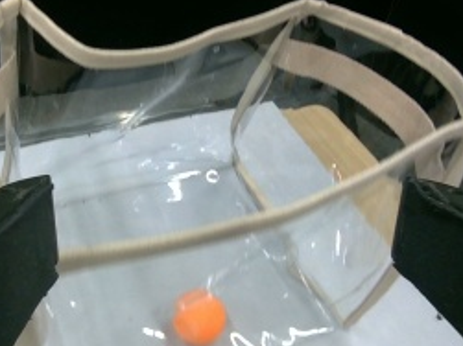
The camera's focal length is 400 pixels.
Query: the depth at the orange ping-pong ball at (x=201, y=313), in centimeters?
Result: 31 centimeters.
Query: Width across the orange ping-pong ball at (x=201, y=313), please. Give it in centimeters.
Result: 4 centimeters.
